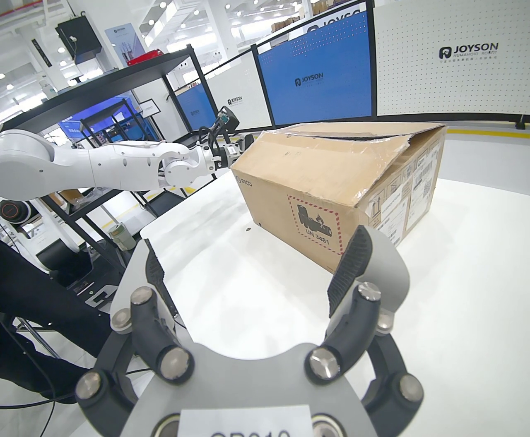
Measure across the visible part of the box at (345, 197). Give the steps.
Real size ≈ 36.5 cm
Opposite edges: (244, 197), (432, 197)
Size in pixels = 432 - 244 = 188 px
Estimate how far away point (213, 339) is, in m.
0.34
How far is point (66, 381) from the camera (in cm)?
72.2
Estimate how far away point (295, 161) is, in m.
0.32
